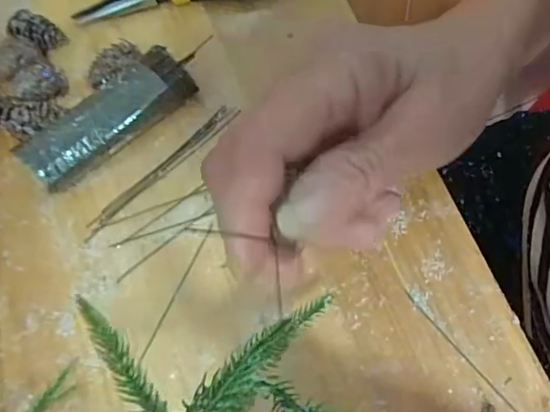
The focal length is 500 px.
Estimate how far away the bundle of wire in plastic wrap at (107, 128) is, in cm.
30.5
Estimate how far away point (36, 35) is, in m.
0.324
